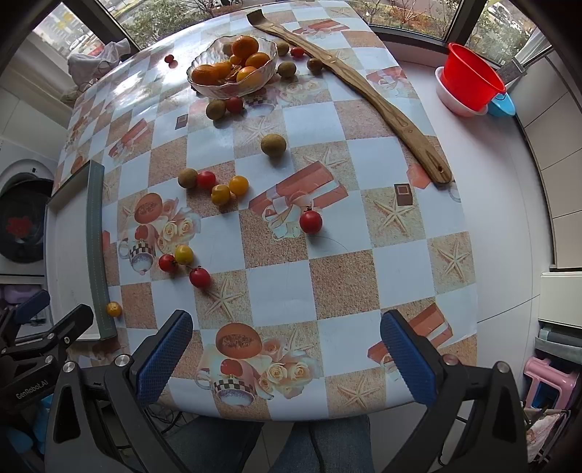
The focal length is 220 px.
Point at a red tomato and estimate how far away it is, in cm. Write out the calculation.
Position in the image: (310, 222)
Edges: (302, 214), (319, 230)
Size in the image = √((319 − 302)² + (230 − 214)²) = 23 px
Actual size ≈ 2.3 cm
Distance from the camera = focal length × actual size / size in the image = 220 × 2.3 / 23 = 22.0 cm
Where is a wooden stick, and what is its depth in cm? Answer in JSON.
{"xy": [435, 166], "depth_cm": 20.4}
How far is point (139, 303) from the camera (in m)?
0.248
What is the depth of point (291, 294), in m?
0.226
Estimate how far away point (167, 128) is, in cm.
26.7
